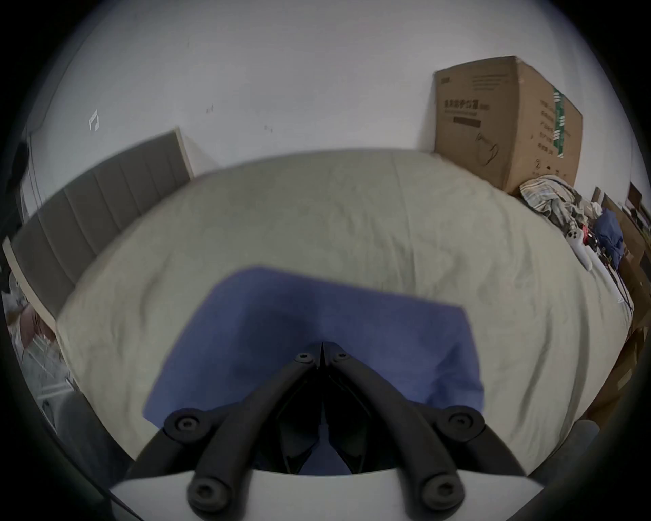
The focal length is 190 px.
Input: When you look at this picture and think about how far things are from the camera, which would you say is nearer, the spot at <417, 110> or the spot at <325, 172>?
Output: the spot at <325, 172>
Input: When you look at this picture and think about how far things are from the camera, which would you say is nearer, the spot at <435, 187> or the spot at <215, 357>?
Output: the spot at <215, 357>
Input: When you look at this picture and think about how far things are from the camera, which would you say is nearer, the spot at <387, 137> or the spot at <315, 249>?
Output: the spot at <315, 249>
